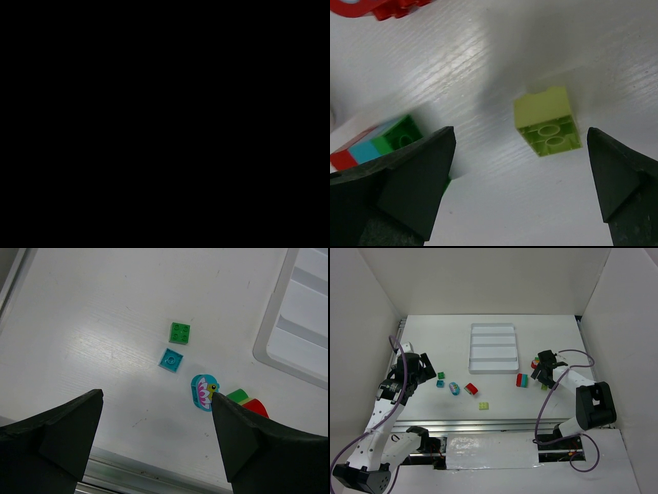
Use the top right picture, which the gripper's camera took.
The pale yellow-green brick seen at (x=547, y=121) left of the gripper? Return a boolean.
false
